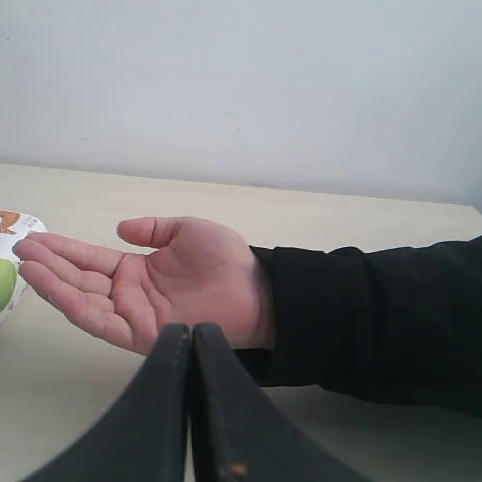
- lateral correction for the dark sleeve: Right.
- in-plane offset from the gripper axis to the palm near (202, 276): 0.008m right; 0.051m down.
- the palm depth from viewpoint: 0.274m.
